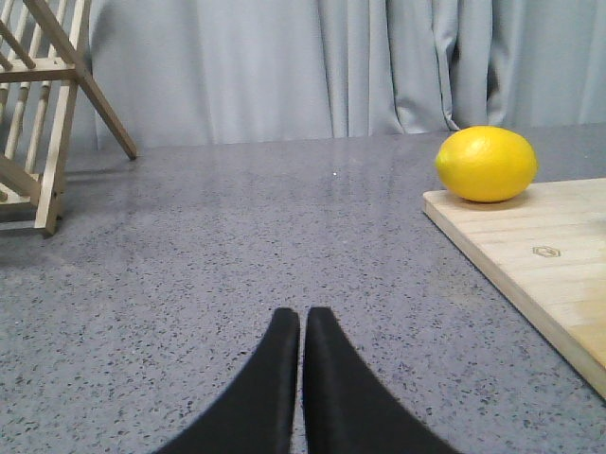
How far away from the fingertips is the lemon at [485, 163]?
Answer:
0.301 meters
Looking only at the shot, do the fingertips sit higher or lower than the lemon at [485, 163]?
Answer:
lower
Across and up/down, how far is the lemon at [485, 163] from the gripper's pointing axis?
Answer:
right: 0.148 meters, down: 0.025 meters
